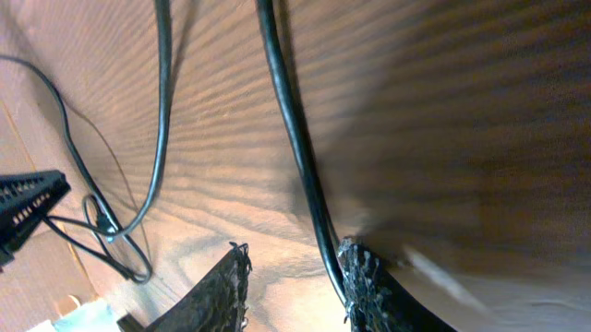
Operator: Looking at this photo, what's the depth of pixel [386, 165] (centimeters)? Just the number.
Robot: 7.6
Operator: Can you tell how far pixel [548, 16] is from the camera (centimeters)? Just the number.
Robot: 4.7
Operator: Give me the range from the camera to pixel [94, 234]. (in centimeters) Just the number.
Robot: 42.2
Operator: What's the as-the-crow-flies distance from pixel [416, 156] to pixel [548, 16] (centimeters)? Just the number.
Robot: 3.3
